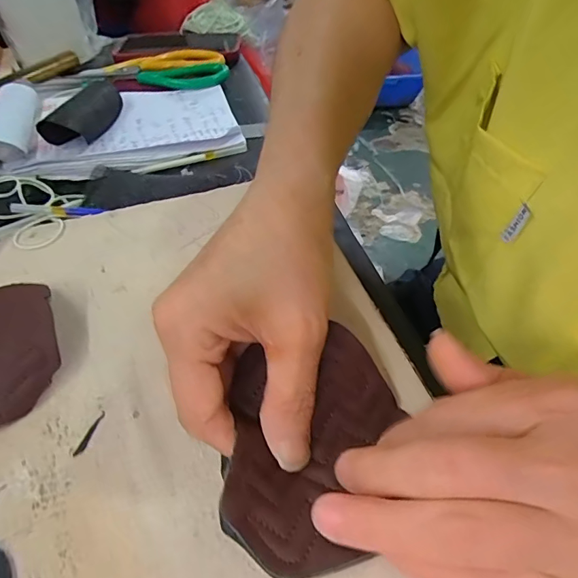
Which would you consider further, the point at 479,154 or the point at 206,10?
the point at 206,10

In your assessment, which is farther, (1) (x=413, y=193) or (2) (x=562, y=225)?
(1) (x=413, y=193)

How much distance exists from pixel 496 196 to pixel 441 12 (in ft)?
0.38

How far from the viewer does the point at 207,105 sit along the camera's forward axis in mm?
494

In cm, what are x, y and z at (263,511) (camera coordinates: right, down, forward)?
(-1.0, 8.5, 17.1)

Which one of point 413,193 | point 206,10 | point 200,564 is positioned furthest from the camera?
point 413,193

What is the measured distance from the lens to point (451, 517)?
0.408ft

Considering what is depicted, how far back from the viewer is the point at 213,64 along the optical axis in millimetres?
547

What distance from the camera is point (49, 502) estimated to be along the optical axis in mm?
186

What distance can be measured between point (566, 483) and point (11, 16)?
71.2 centimetres

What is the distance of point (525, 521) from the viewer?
4.85 inches

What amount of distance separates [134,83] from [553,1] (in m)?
0.45

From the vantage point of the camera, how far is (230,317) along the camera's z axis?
0.559 feet

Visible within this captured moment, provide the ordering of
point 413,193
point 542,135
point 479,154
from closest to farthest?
point 542,135 < point 479,154 < point 413,193

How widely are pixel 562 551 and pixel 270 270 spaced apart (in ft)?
0.41

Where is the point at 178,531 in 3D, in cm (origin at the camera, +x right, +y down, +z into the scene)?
(-4.4, 9.6, 17.6)

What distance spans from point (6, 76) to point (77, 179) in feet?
0.88

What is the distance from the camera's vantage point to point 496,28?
25.1 centimetres

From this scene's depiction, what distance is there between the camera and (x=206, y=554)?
0.17 meters

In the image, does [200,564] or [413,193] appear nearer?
[200,564]

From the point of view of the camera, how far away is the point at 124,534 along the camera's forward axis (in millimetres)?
176

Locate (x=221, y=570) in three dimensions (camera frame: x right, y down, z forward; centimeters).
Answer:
(-2.5, 10.5, 16.6)

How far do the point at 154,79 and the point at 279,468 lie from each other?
19.20 inches
